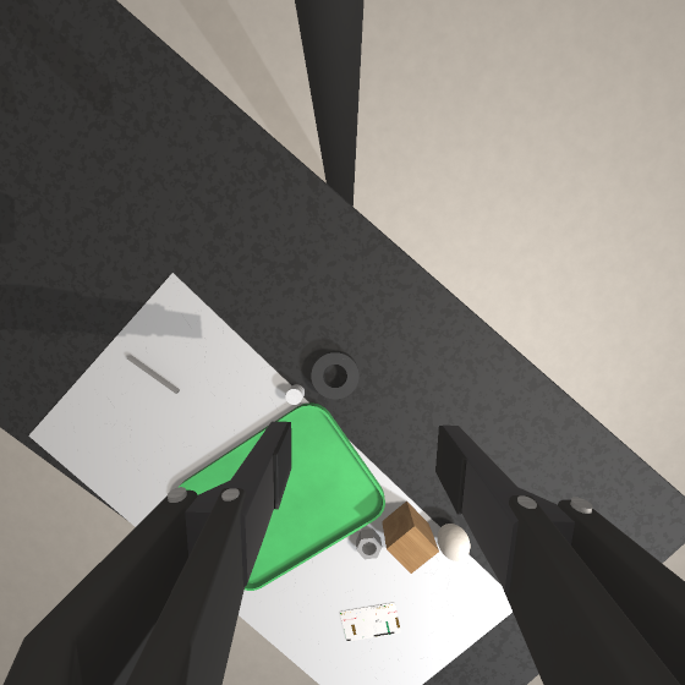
Tell me the distance between the camera and the cap at (295, 394).
[A] 174 cm
[B] 81 cm
[C] 37 cm
[D] 17 cm
C

How far away does the ball at (453, 542) sit from the point where this was shot?
[A] 38 cm
[B] 79 cm
A

Which would the camera see as farther away: the card at (371, 622) or the block at (409, 537)?
[A] the block
[B] the card
B

